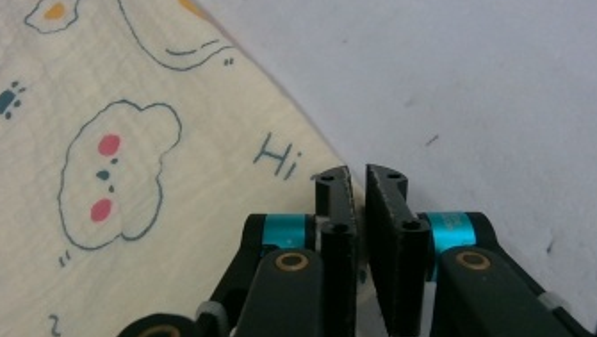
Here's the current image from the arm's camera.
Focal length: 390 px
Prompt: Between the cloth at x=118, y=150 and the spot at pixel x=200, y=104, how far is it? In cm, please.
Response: Best guess: 3.5 centimetres.

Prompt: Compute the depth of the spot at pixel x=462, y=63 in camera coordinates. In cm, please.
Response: 12.1 centimetres.

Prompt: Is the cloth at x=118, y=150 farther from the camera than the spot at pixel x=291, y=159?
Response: Yes.

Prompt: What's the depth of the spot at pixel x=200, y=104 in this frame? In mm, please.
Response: I'd estimate 143 millimetres.

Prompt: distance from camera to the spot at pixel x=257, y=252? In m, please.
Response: I'd say 0.081 metres.

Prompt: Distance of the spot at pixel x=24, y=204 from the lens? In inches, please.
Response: 5.8 inches.

